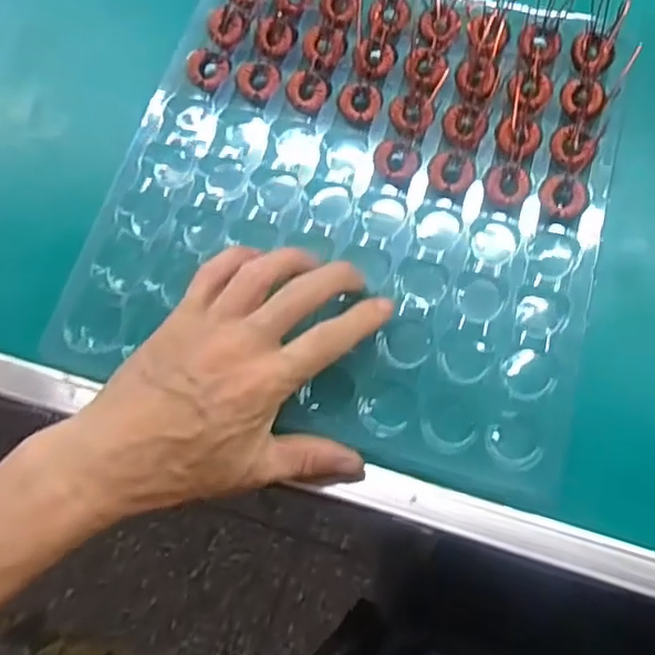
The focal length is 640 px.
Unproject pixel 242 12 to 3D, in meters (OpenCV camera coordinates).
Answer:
(-0.056, -0.209, 0.403)

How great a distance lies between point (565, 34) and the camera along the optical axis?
1.167ft

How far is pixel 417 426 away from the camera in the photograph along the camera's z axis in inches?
13.52

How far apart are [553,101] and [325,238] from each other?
0.532 ft

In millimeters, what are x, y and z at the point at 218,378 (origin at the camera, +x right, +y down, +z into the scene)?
(-47, 20, 327)

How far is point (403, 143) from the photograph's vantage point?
370 millimetres

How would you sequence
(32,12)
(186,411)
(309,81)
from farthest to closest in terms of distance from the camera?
(32,12), (309,81), (186,411)

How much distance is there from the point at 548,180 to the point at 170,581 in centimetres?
92.3

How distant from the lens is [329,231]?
0.38m

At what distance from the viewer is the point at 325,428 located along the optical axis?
360 millimetres

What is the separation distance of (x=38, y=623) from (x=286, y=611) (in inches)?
13.73

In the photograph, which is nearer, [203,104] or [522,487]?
[522,487]

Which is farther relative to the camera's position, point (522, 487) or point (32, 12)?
point (32, 12)

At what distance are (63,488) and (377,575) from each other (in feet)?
2.58

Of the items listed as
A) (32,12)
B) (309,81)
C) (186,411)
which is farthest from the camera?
(32,12)

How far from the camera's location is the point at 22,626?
111.0 cm

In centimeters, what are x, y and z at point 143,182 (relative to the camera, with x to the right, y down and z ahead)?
(-10.7, -9.1, 40.0)

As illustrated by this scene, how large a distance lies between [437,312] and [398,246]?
45mm

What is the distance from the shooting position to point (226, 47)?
1.322 feet

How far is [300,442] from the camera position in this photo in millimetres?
344

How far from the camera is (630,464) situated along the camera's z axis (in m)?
0.37

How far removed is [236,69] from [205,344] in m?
0.18
